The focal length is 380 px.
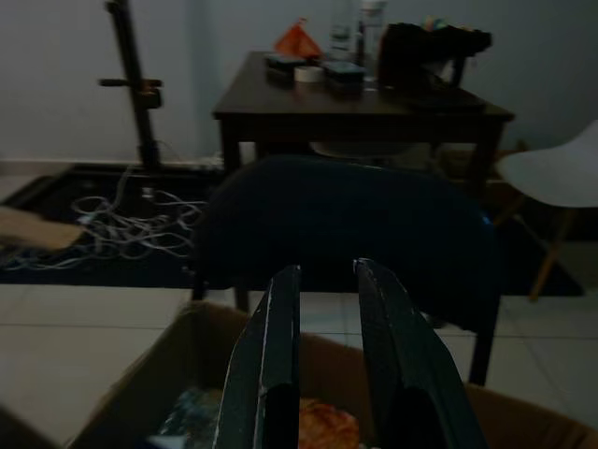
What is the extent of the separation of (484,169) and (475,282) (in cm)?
55.2

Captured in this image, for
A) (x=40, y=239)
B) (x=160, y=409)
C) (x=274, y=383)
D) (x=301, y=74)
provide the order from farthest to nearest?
1. (x=301, y=74)
2. (x=160, y=409)
3. (x=40, y=239)
4. (x=274, y=383)

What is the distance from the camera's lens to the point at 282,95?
38.46 inches

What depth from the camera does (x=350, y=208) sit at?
51.5 centimetres

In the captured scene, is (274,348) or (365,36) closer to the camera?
(274,348)

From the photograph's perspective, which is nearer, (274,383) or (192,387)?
(274,383)

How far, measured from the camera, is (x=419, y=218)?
1.620 feet

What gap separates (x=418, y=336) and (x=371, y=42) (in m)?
1.262

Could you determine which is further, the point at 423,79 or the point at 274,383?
the point at 423,79

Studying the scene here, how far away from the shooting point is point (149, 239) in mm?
1542

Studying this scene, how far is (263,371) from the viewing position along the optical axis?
6.8 centimetres

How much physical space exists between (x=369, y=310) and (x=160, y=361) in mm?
426

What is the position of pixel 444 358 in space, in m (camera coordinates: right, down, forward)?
(0.027, 0.026, 0.073)

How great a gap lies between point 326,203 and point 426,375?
457 mm

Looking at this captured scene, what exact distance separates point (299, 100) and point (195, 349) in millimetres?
639

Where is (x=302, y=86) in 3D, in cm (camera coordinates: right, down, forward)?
(0.8, -37.5, 107.3)

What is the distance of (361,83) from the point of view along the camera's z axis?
3.624 feet

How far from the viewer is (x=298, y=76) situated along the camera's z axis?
3.776 ft

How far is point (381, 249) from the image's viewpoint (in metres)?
0.509

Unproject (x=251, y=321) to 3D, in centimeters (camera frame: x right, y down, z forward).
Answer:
(-1.0, 2.1, 8.1)

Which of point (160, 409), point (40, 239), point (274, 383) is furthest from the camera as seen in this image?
point (160, 409)

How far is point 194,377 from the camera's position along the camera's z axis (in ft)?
1.750
